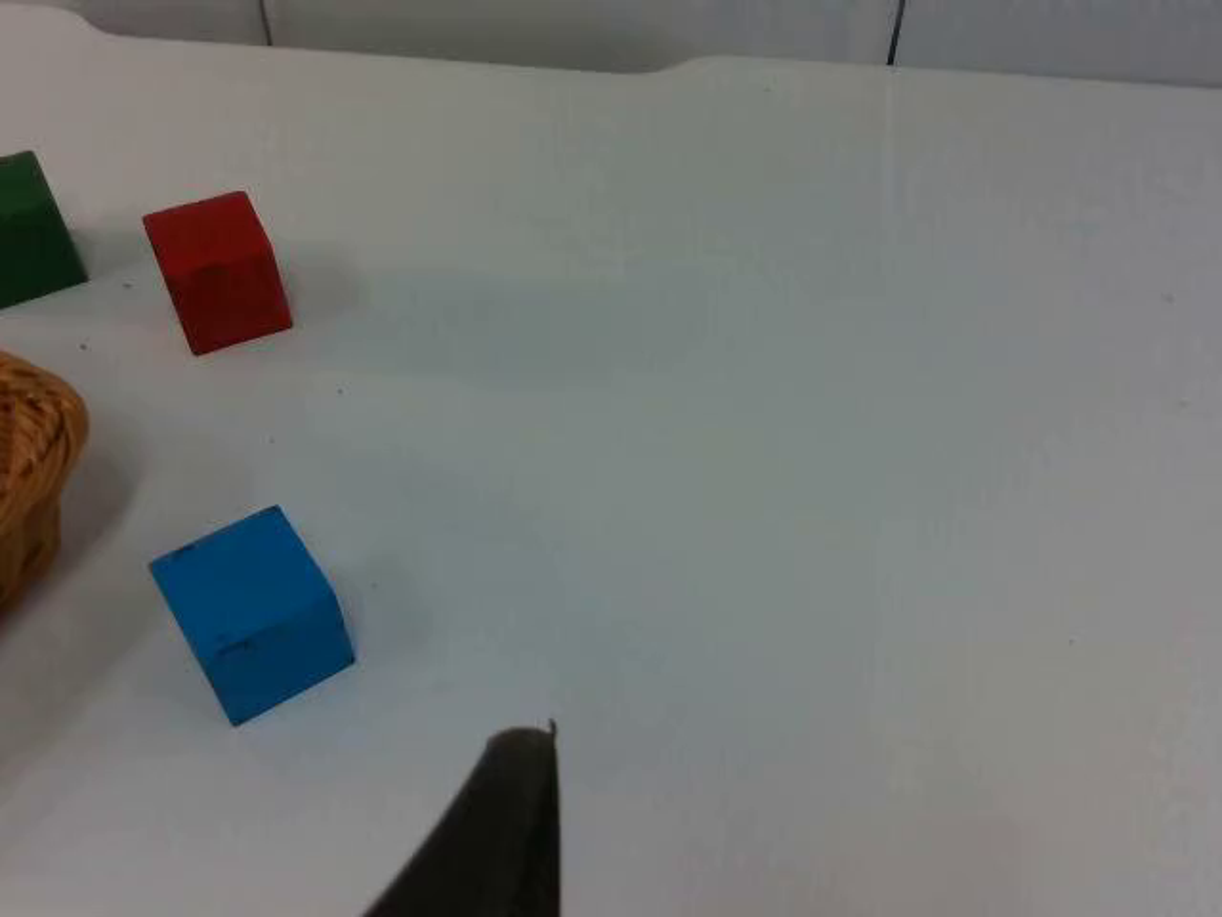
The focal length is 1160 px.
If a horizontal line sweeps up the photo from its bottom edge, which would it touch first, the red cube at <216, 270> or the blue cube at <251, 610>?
the blue cube
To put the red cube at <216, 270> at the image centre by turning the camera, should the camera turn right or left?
left
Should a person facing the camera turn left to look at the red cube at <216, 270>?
no
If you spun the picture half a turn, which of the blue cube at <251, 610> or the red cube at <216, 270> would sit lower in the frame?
the red cube
